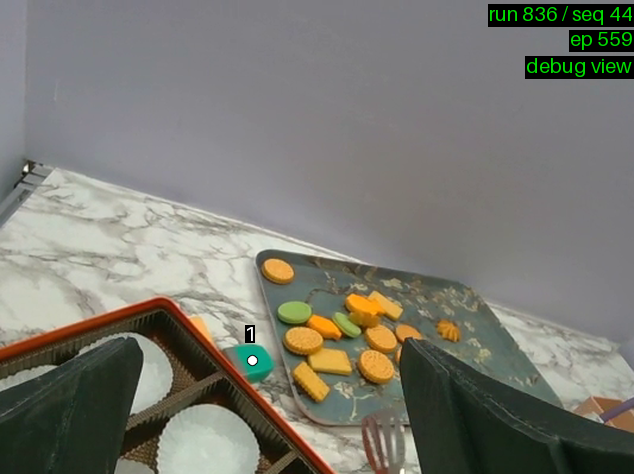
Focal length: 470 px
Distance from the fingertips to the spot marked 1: 0.381 m.
